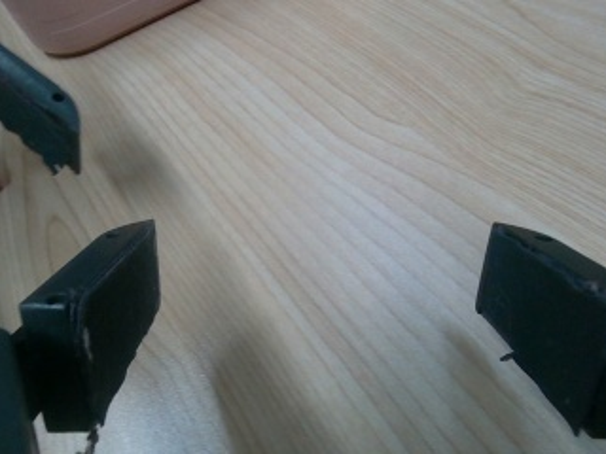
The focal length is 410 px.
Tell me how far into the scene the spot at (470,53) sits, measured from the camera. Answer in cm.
approximately 18 cm
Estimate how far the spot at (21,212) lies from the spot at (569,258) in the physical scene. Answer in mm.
approximately 177 mm
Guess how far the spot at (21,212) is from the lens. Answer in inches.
approximately 6 in
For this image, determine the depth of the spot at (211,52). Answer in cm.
approximately 21 cm
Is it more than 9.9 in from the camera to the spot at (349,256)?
no
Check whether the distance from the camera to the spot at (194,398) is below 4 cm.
no
